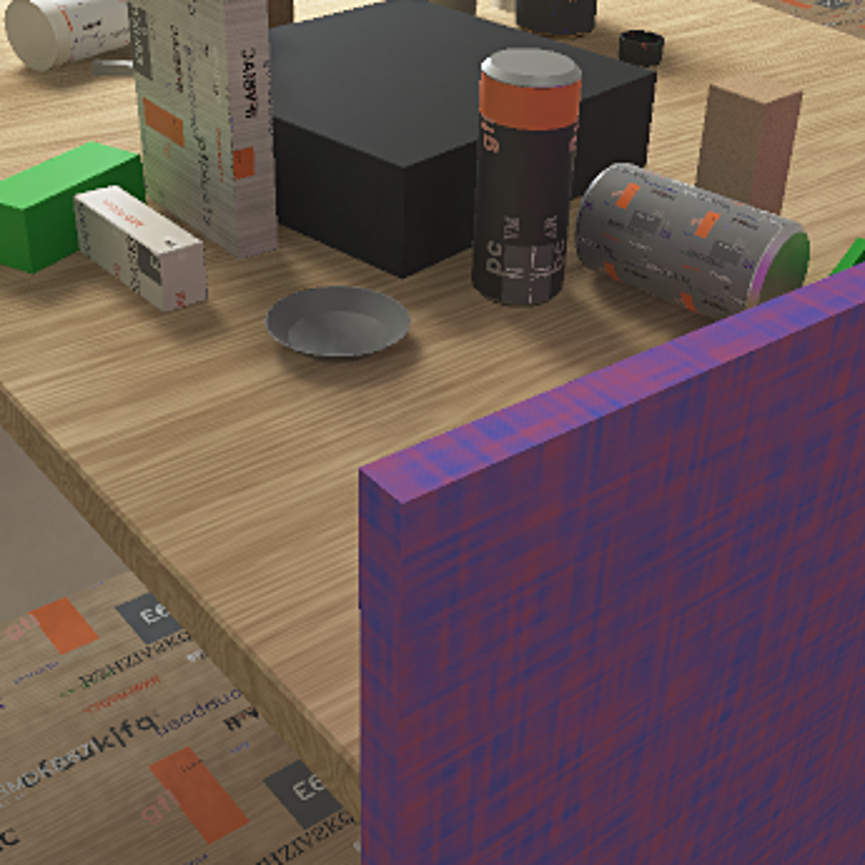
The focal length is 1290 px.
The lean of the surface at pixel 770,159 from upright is 0 degrees.
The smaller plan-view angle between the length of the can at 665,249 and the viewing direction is 50 degrees.
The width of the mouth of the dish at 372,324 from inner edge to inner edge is 0.073 metres.
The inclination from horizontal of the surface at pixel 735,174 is 90 degrees.
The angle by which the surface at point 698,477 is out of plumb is 0 degrees.
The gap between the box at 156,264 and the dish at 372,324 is 0.045 metres.
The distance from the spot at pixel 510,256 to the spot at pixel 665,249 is 0.086 metres.
